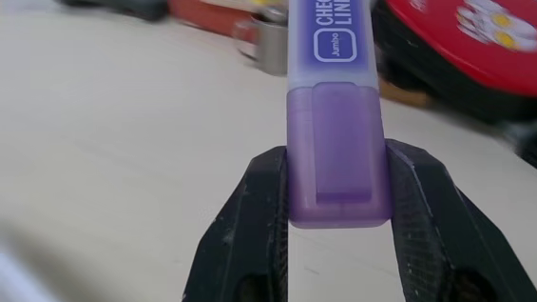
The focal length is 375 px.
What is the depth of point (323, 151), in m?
0.093
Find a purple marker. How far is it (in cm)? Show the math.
Position in the image: (332, 70)
Edge pixels: (288, 70), (376, 67)
Apparent span = √((376 − 288)² + (70 − 67)²) = 88 px
True span ≈ 2.5 cm
Distance = focal length × true span ÷ apparent span = 375 × 2.5 ÷ 88 = 10.7 cm
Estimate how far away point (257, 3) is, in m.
0.562
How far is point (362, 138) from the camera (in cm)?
9.6
